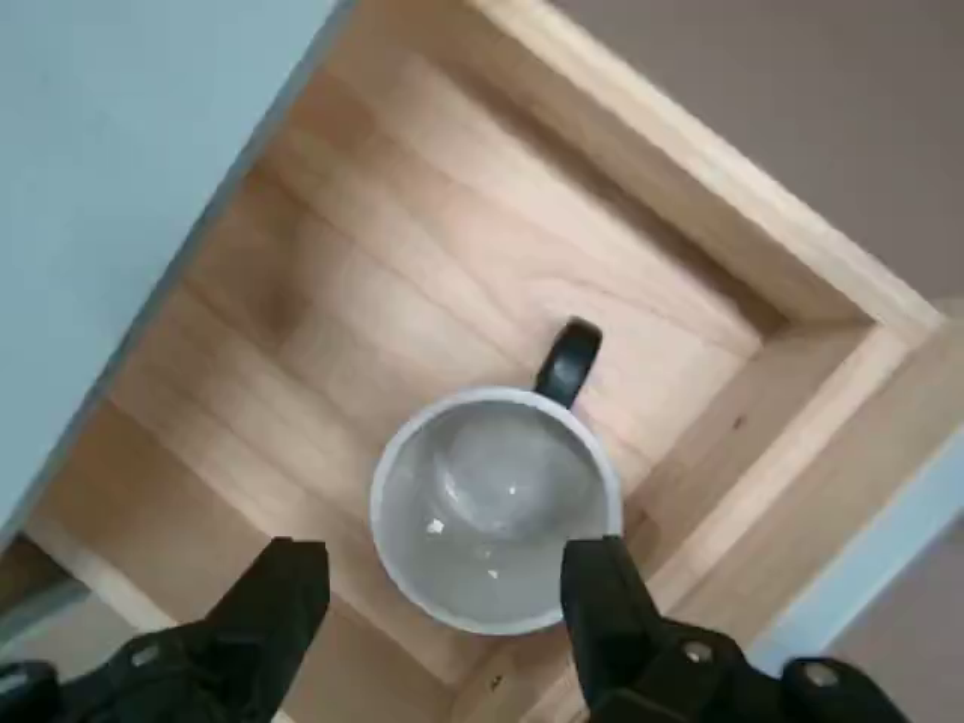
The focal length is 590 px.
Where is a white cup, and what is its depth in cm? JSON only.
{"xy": [493, 478], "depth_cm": 28.9}
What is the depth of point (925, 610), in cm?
42.8
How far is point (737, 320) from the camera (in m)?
0.28
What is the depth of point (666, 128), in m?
0.20
